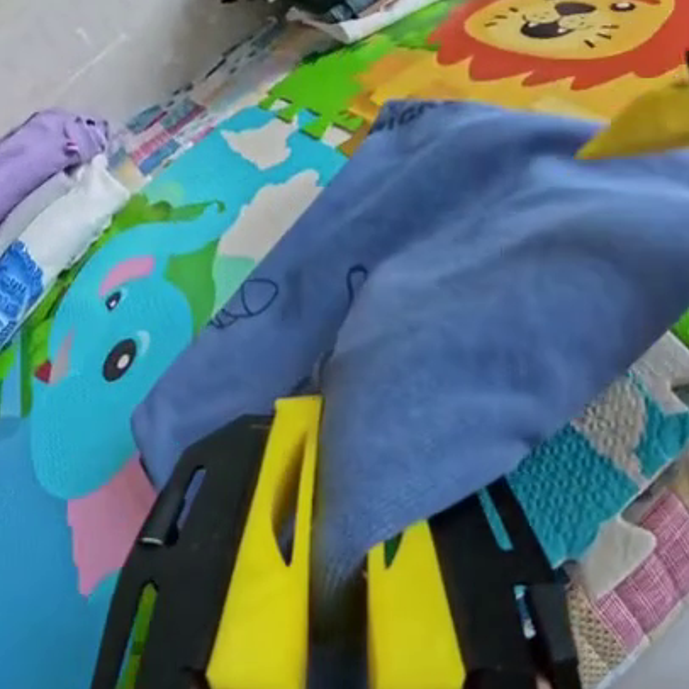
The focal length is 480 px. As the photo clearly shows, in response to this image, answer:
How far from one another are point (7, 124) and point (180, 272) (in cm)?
66.4

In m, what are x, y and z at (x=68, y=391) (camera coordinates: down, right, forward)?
(0.046, -0.304, 0.474)

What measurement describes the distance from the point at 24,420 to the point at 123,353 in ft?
0.564

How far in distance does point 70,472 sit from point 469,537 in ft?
1.434

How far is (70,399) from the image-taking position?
0.463 metres

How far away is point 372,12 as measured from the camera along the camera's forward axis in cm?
63.8

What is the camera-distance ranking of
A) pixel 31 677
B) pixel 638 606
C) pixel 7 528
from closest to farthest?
1. pixel 638 606
2. pixel 31 677
3. pixel 7 528

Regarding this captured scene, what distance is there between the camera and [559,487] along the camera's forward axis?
0.765 ft

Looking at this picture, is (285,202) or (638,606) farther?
(285,202)

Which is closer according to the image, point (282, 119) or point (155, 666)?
point (155, 666)

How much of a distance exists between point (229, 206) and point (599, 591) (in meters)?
0.502

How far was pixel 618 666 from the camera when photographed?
0.685 ft

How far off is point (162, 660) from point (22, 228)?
720 mm

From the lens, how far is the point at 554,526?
0.736 feet

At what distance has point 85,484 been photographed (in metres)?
0.383

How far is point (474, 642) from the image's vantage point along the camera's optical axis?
0.061m

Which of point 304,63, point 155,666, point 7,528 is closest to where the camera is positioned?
point 155,666

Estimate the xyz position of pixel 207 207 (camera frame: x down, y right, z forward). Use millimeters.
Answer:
(-164, -162, 546)

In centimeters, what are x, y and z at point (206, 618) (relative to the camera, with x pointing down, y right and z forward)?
(4.2, -2.2, 6.4)

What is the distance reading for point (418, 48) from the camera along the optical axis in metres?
0.560

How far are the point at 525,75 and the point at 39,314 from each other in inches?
27.16

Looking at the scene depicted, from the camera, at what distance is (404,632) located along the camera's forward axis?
6.3 cm

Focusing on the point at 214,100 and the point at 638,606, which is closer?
the point at 638,606
